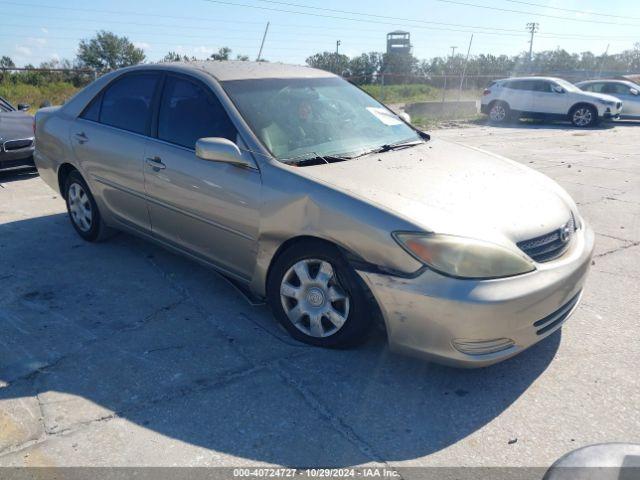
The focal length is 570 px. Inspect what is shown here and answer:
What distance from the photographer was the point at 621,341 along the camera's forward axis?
3514 millimetres

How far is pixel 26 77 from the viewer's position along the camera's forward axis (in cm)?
2161

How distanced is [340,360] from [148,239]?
206 centimetres

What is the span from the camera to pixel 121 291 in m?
4.23

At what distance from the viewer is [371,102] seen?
457 centimetres

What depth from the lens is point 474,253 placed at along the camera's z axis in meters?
2.80

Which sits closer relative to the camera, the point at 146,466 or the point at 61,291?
the point at 146,466

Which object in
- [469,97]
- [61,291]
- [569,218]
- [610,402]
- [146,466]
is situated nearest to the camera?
[146,466]

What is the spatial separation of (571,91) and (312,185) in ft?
55.3

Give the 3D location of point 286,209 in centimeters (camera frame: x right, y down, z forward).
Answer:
(-20, -18, 330)

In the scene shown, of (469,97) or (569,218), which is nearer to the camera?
(569,218)

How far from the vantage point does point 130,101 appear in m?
4.58

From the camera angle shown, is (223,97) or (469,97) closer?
(223,97)

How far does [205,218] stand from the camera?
380 cm

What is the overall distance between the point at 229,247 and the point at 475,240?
5.38ft

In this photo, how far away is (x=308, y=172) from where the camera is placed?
3.35 meters

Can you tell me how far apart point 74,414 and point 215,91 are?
2.22 m

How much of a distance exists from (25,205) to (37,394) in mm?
4337

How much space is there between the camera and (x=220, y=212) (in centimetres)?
368

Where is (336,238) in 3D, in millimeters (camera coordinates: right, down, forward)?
(90, -8, 3090)

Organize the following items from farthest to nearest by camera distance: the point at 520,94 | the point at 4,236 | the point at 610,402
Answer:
the point at 520,94
the point at 4,236
the point at 610,402

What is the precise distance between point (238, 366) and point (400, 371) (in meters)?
0.92

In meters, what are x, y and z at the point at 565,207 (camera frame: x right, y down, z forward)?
(1.55, -0.21, 3.57)
